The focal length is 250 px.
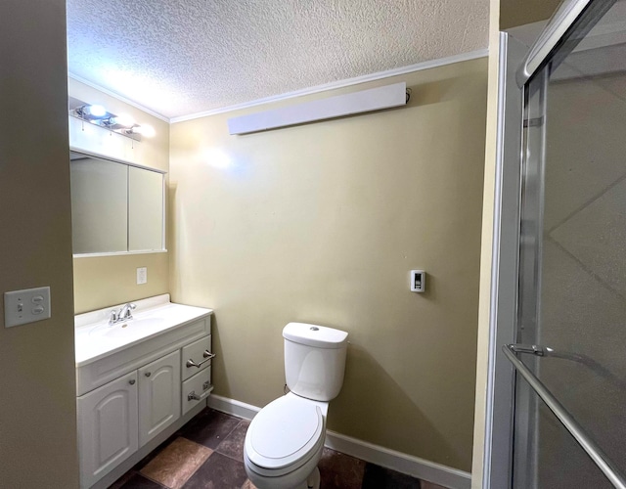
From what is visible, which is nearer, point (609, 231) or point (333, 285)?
point (609, 231)

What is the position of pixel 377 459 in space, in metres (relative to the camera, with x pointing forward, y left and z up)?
(1.51, -0.39, -1.30)

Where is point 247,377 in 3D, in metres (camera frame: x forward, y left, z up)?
(1.85, 0.48, -0.98)

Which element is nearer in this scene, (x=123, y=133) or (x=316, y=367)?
(x=316, y=367)

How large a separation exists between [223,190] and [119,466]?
1752 millimetres

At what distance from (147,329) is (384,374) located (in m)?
1.50

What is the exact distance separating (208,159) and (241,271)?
2.96 feet

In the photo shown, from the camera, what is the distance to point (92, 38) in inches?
48.1

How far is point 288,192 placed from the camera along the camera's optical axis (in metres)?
1.69

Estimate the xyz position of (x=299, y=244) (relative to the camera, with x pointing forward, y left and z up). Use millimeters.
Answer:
(1676, 89, -3)

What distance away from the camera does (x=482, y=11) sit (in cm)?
105

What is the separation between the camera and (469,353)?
1.33 m

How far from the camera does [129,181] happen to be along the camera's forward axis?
5.88ft

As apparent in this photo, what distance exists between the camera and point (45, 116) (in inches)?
31.7

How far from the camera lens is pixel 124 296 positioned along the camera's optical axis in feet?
5.86

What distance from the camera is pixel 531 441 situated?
2.48 ft

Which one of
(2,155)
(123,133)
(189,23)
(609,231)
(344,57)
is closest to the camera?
(609,231)

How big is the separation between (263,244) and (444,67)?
1.49 meters

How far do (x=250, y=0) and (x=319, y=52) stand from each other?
1.33ft

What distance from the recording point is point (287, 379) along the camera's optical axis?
154 cm

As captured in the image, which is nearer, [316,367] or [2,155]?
[2,155]

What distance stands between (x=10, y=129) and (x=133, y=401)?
1.39 metres

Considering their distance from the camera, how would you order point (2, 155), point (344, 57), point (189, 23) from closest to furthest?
point (2, 155) → point (189, 23) → point (344, 57)
